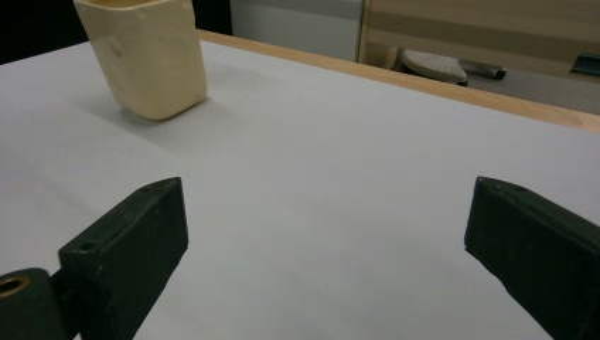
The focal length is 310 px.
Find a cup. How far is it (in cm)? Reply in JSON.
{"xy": [145, 57], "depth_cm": 27.3}
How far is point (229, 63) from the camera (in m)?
0.447
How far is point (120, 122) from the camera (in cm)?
32.0
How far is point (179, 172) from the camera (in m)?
0.258
